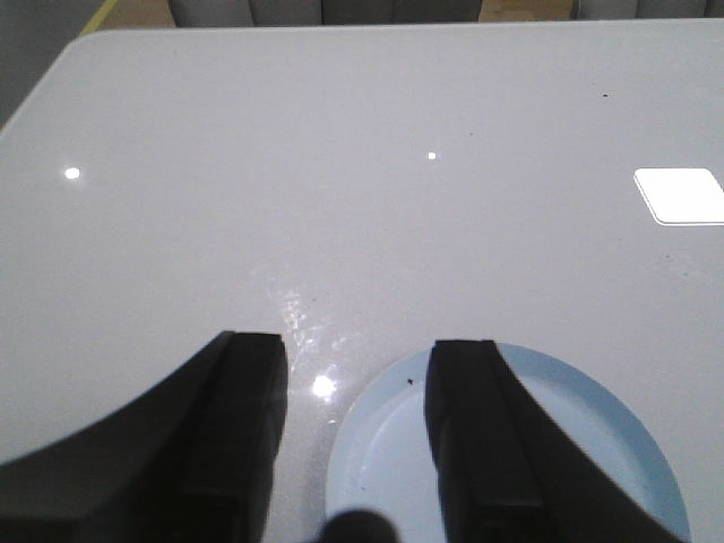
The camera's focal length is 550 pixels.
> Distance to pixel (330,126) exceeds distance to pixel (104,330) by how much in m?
approx. 0.173 m
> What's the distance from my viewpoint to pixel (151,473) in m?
approx. 0.072 m
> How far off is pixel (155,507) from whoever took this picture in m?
approx. 0.072 m
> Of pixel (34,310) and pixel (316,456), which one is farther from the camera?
pixel (34,310)
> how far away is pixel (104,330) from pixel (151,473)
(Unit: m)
approx. 0.353 m
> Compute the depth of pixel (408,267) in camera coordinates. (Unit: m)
approx. 0.428 m
